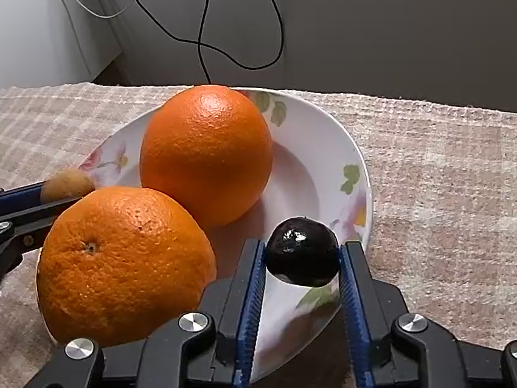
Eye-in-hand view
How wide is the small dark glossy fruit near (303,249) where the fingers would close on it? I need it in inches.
0.9 inches.

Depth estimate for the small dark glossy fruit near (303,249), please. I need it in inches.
4.4 inches.

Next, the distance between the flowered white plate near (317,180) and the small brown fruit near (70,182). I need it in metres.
0.124 metres.

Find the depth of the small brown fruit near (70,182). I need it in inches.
6.4 inches.

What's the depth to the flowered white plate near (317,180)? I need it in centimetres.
18.2 centimetres.

